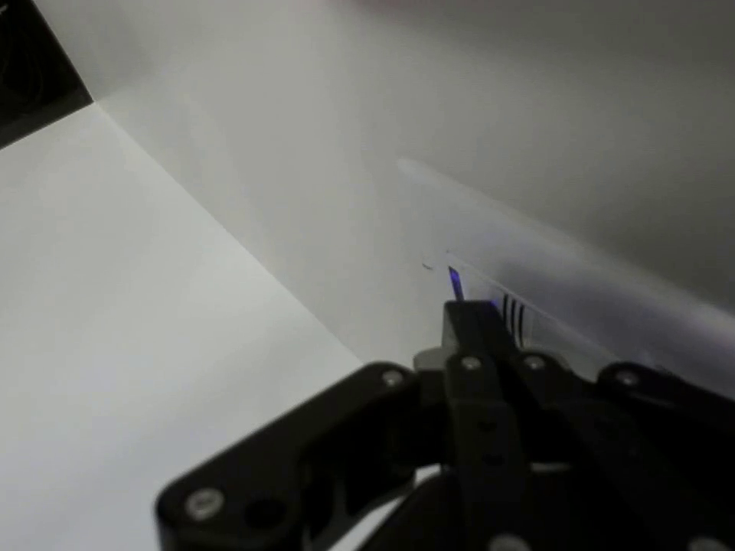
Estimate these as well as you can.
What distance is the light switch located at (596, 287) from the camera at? 132 mm
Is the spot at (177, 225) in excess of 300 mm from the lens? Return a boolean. True
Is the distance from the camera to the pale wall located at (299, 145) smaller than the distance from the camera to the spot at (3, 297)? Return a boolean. True
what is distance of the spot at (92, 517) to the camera 341 mm
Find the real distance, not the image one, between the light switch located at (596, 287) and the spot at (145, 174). 584 mm
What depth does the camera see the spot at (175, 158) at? 529 mm
